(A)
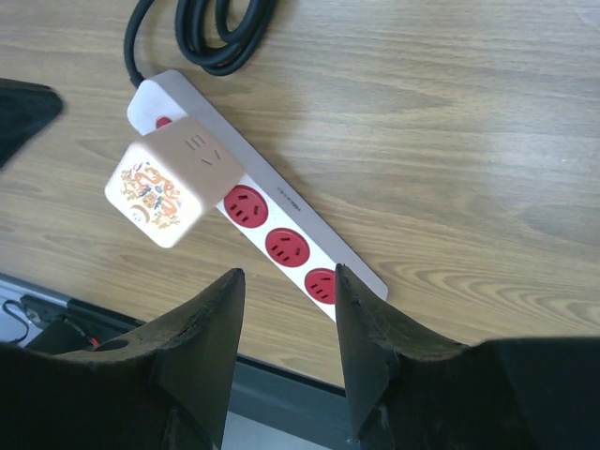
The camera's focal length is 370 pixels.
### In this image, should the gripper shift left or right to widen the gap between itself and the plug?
Right

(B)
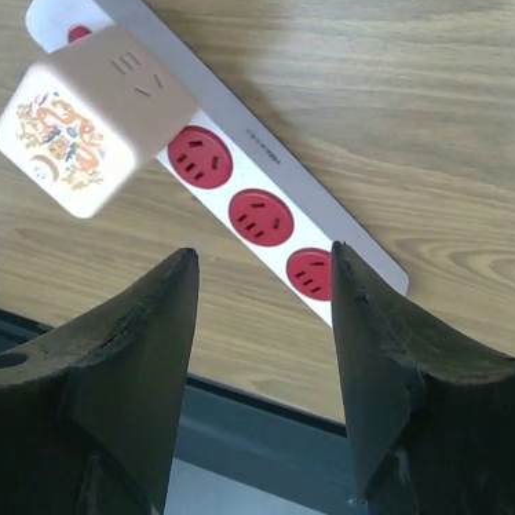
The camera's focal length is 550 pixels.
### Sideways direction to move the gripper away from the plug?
Right

